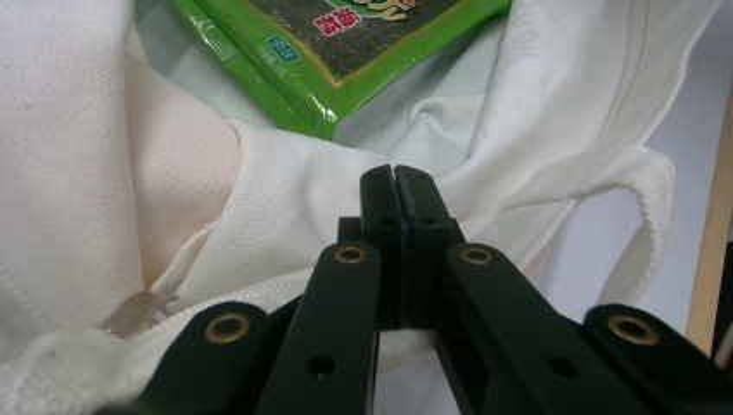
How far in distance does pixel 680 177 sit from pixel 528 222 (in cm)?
16.6

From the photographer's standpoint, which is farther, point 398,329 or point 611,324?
point 398,329

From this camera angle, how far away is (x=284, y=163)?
114 mm

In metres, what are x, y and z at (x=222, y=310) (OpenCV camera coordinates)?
(-0.025, 0.018, 0.064)

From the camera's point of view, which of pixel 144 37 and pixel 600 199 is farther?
pixel 600 199

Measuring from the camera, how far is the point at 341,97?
14.4cm

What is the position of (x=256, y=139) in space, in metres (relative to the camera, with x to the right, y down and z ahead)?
(-0.032, -0.020, 0.108)

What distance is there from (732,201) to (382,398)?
8.59 inches

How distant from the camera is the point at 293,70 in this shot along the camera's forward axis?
0.144 meters

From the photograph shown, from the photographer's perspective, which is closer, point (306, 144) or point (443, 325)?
point (443, 325)

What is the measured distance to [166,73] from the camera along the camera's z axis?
0.159m

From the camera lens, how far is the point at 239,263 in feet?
0.334

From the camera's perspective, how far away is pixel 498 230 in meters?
0.098

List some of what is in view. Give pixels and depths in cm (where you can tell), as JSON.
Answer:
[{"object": "bag strap", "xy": [649, 197]}, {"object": "packet", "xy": [346, 42], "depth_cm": 15.6}]

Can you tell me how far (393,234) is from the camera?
0.264 ft

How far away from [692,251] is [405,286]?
0.186m

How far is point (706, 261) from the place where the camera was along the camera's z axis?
0.615ft
